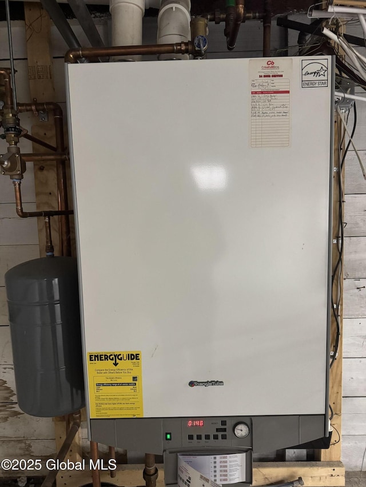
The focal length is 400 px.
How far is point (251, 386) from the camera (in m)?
0.923
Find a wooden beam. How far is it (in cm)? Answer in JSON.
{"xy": [44, 170], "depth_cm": 127.8}
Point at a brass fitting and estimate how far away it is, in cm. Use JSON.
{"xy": [199, 35], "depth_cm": 89.9}
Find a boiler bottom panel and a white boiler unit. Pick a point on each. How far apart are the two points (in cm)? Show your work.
Boiler bottom panel: pixel (209, 431), depth ~ 93.0 cm
White boiler unit: pixel (204, 250), depth ~ 89.1 cm
Offset in the image plane ~ 42.6 cm
Depth offset = 93.0 - 89.1 = 3.9 cm
Distance = sqrt(offset in the image plane**2 + depth offset**2) = sqrt(42.6**2 + 3.9**2) = 42.8 cm
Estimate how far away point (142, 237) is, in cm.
89.1
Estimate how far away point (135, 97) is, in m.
0.864
